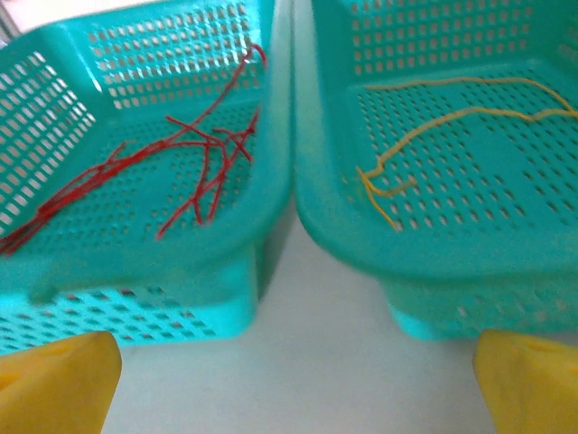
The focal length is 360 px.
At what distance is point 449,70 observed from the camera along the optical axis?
0.351 m

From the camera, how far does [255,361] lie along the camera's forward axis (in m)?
0.177

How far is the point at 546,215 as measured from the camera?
0.205 metres

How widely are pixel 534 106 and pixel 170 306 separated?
31.4 centimetres

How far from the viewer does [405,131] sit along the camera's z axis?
0.295 meters

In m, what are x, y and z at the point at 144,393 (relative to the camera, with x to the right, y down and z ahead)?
(-0.072, 0.087, 0.173)

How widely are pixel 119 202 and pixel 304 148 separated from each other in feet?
0.738

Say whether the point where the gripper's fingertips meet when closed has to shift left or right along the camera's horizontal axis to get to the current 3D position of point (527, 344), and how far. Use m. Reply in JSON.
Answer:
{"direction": "right", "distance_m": 0.052}

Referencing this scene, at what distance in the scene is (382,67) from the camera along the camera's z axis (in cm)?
35.5

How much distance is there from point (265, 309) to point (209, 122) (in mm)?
231

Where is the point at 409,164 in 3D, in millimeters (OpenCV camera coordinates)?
(88, -38, 260)

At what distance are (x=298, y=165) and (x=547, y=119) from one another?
263 millimetres

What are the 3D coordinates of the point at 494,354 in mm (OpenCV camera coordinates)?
(50, 34, 86)

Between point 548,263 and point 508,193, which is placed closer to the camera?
point 548,263

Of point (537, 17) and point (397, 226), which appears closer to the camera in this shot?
point (397, 226)

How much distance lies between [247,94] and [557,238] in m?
0.351

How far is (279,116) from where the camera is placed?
0.432ft

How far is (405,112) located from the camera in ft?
1.025

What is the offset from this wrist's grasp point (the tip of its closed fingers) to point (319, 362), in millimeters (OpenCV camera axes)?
(13, 35, 77)

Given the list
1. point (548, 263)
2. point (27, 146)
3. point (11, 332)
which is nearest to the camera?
point (548, 263)

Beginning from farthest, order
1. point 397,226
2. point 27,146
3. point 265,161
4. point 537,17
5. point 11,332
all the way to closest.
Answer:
point 537,17 → point 27,146 → point 397,226 → point 11,332 → point 265,161

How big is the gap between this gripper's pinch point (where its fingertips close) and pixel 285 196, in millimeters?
41

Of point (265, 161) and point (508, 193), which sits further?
point (508, 193)

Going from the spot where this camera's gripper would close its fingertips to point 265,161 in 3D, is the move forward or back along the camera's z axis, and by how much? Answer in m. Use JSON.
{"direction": "forward", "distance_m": 0.019}

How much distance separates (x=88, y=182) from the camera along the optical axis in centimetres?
31.1

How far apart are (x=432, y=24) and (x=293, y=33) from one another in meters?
0.204

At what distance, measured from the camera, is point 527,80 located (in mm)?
308
